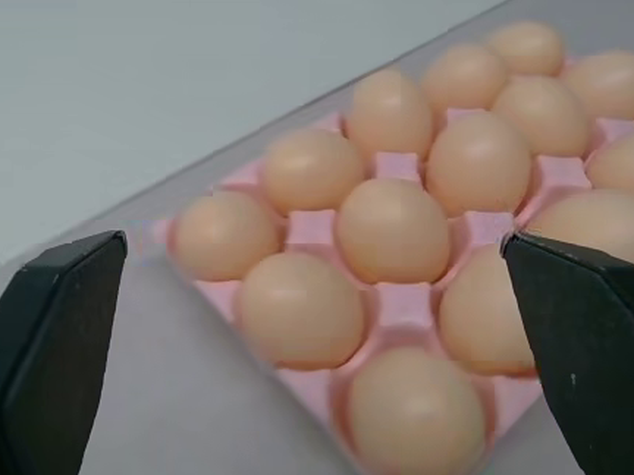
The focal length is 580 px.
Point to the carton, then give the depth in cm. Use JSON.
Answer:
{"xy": [398, 164], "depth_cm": 23.2}

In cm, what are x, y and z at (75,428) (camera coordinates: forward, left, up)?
(7.5, 3.2, -2.6)

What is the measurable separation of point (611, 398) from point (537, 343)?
0.019 meters

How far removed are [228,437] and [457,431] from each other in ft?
0.252

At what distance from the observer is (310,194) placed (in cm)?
21.6

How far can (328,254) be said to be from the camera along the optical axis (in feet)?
0.668

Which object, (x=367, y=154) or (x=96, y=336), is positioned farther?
(x=367, y=154)

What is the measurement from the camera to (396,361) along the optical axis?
18.3cm

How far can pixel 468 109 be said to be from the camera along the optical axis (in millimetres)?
261

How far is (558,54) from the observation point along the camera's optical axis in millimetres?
287

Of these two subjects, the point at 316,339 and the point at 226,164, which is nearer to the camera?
the point at 316,339

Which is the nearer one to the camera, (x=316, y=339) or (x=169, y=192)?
(x=316, y=339)

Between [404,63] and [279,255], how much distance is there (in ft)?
0.706

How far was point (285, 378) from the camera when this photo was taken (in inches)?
6.98

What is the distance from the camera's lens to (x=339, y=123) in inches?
9.96

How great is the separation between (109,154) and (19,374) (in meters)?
0.252

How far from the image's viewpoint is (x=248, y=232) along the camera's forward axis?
0.200 m

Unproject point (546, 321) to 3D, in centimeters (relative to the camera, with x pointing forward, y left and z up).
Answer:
(9.5, -3.6, -1.3)
